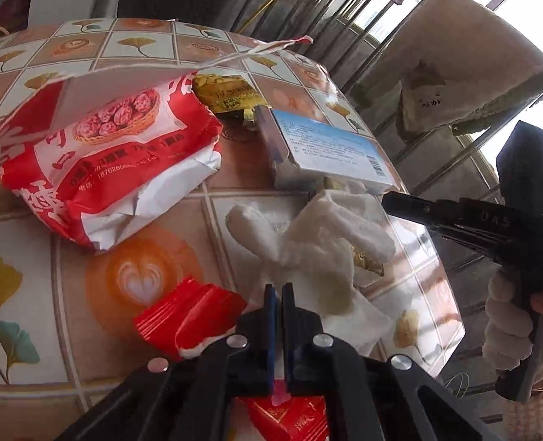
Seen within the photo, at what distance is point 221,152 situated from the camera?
18.7cm

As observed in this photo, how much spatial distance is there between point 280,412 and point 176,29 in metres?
0.45

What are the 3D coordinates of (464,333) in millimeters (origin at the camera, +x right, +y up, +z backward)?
(262, -149, -237)

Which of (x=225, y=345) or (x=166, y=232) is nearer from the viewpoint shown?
(x=225, y=345)

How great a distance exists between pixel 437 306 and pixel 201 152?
0.915 ft

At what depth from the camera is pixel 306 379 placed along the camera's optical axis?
6.3 centimetres

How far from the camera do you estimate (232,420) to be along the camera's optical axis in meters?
0.09

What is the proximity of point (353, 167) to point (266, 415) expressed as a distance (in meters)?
0.20

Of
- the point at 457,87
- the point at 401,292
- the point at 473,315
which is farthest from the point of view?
the point at 473,315

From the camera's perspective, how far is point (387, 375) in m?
0.06

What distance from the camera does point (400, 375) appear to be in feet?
0.18

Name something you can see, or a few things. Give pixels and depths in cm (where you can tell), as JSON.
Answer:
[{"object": "small red wrapper", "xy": [189, 317], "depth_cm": 9.9}, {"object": "tiled tablecloth", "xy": [9, 244]}, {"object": "white glove", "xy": [315, 244], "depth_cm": 13.4}, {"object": "big red snack bag", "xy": [111, 154], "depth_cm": 12.4}]

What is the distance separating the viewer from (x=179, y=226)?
5.51 inches

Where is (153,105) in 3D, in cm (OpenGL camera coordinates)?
(-8.6, 8.5, -15.4)

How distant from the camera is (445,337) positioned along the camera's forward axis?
0.21m

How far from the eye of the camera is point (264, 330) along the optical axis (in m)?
0.08

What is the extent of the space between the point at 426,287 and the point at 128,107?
325mm

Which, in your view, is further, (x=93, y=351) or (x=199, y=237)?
(x=199, y=237)
